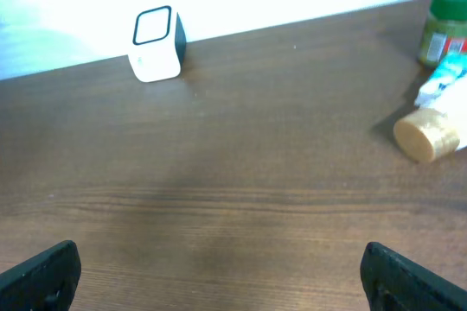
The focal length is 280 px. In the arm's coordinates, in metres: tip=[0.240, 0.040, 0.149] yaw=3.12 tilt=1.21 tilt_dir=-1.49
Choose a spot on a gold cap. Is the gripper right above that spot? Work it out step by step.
Gold cap: at (425, 135)
Where the gripper would land: below the picture
Offset right in the picture ≈ 0.158 m
Offset up in the picture ≈ 0.144 m
Picture right, in the arm's axes = (cos(yaw), sin(yaw)) = (cos(3.12), sin(3.12)) = (-1.000, 0.022)
Picture up, in the arm's axes = (-sin(yaw), cos(yaw)) = (-0.022, -1.000)
Move = offset right * picture right + offset up * picture up = 0.158 * (-1.000, 0.022) + 0.144 * (-0.022, -1.000) = (-0.161, -0.141) m
Target = tip + move = (0.240, 0.040) + (-0.161, -0.141) = (0.079, -0.101) m
Distance to move = sqrt((-0.161)^2 + (-0.141)^2) = 0.214 m
Lined up (within 0.02 m)? 0.214 >= 0.02, so no
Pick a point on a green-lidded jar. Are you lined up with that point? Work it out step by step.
Green-lidded jar: at (460, 22)
Where the gripper would land: below the picture
Offset right in the picture ≈ 0.250 m
Offset up in the picture ≈ 0.282 m
Picture right, in the arm's axes = (cos(yaw), sin(yaw)) = (cos(3.12), sin(3.12)) = (-1.000, 0.022)
Picture up, in the arm's axes = (-sin(yaw), cos(yaw)) = (-0.022, -1.000)
Move = offset right * picture right + offset up * picture up = 0.250 * (-1.000, 0.022) + 0.282 * (-0.022, -1.000) = (-0.256, -0.276) m
Target = tip + move = (0.240, 0.040) + (-0.256, -0.276) = (-0.016, -0.236) m
Distance to move = sqrt((-0.256)^2 + (-0.276)^2) = 0.376 m
Lined up (within 0.02 m)? 0.376 >= 0.02, so no
